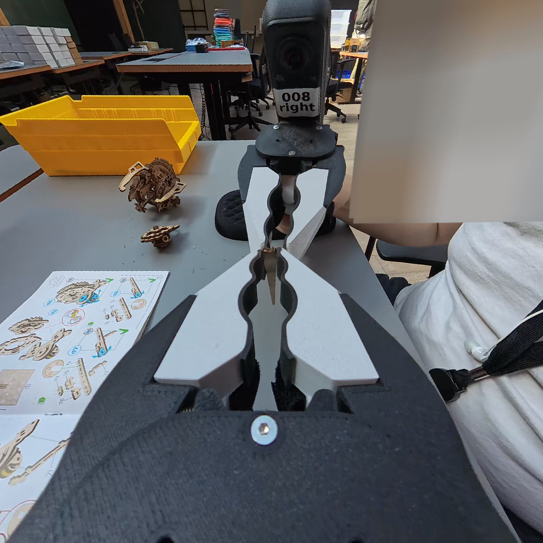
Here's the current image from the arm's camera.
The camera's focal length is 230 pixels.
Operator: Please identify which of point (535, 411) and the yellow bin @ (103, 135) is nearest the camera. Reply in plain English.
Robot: Point (535, 411), it seems.
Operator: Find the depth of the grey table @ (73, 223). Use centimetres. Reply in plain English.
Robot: Roughly 35.3 cm.
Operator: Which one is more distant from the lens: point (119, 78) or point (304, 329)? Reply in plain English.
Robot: My answer is point (119, 78).
